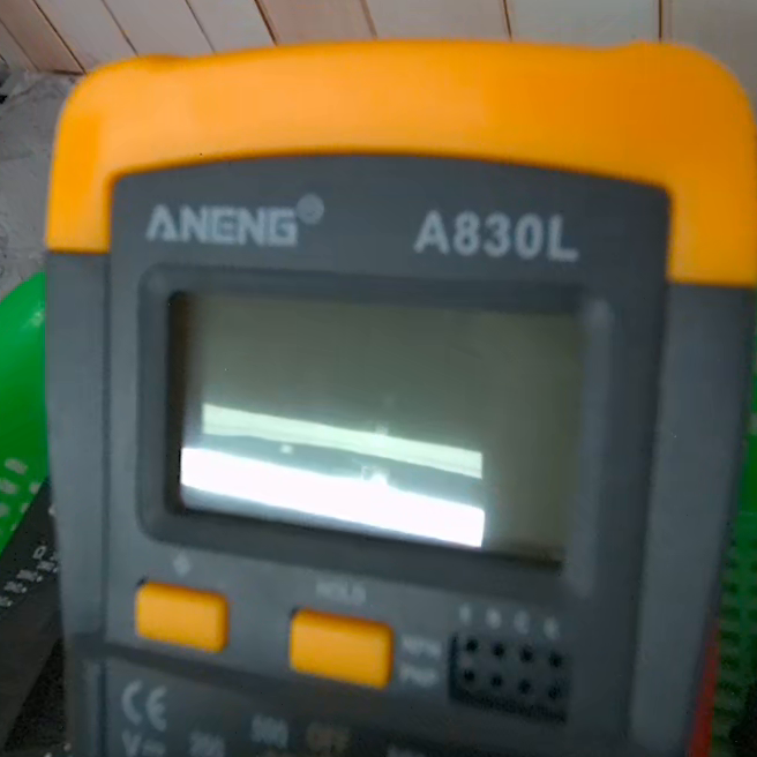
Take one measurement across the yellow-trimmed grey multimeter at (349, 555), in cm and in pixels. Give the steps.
Physical size ≈ 6.2 cm
Edges: (60, 555), (721, 555)
Apparent size = 721 - 60 = 661 px
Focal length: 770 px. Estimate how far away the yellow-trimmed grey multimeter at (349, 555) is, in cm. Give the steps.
Depth = focal length * physical size / apparent size = 770 * 6.2 / 661 = 7.2 cm
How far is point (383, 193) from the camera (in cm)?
6.7
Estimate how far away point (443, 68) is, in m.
0.066
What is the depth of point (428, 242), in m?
0.066
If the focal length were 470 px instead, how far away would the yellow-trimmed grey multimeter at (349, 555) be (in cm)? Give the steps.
Depth = focal length * physical size / apparent size = 470 * 6.2 / 661 = 4.4 cm
